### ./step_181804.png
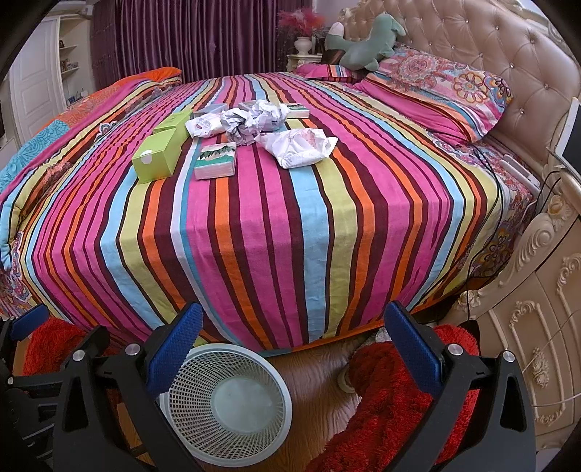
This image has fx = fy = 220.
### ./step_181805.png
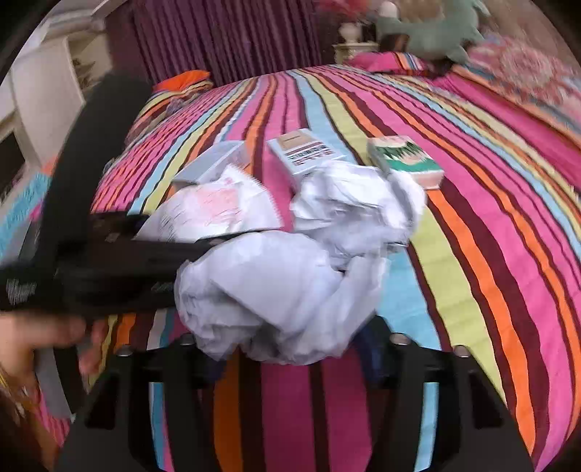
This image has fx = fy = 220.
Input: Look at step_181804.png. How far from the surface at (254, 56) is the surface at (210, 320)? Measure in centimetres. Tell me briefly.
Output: They're about 305.1 cm apart.
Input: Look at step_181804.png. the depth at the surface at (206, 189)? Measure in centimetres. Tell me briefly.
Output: I'd say 26.5 cm.
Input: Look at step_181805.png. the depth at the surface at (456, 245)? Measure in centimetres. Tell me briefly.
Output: It's roughly 13.5 cm from the lens.
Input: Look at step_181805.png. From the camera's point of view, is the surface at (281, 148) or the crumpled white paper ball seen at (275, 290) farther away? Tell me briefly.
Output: The surface at (281, 148), it's more distant.
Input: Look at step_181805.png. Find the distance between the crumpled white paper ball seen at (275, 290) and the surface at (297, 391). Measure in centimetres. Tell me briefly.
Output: Looks like 6.9 cm.
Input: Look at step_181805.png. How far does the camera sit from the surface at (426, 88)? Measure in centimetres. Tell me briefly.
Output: 46.1 cm from the camera.
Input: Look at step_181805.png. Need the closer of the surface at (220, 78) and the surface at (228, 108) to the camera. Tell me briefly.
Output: It looks like the surface at (228, 108) is nearer.
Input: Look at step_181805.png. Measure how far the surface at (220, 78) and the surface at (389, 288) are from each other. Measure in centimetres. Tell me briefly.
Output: approx 289.3 cm
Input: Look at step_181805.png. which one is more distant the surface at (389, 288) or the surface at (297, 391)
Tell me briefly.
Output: It would be the surface at (389, 288).
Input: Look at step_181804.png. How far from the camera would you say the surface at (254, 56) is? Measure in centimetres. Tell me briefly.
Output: 209.4 cm from the camera.
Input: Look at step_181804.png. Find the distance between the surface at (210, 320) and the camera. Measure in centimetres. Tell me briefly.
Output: About 31.4 cm.
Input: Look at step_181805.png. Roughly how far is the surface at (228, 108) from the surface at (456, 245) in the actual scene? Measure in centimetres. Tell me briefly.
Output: Close to 60.9 cm.
